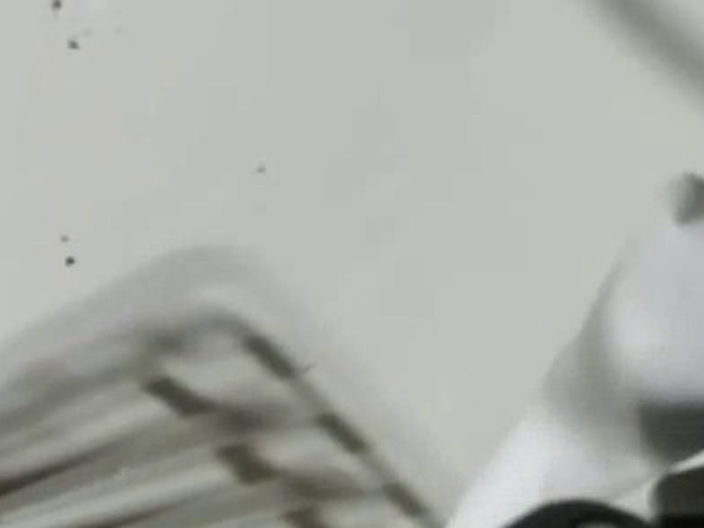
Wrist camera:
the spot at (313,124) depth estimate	203 mm
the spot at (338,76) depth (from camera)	198 mm
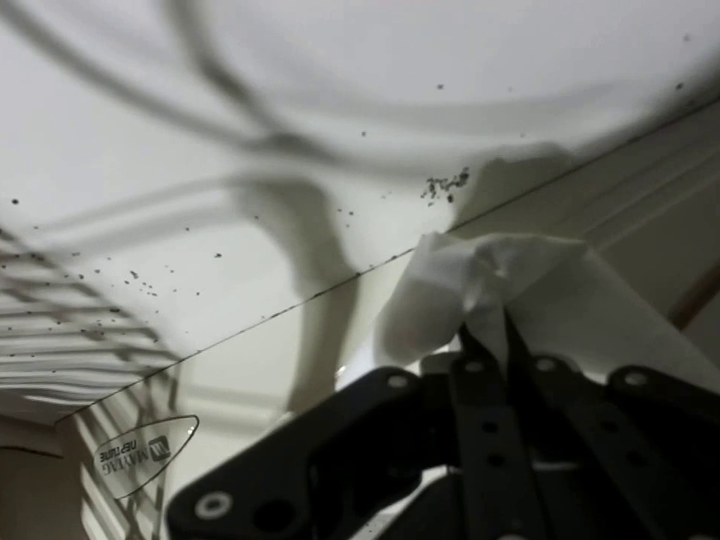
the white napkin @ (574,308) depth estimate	147 mm
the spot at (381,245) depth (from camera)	200 mm
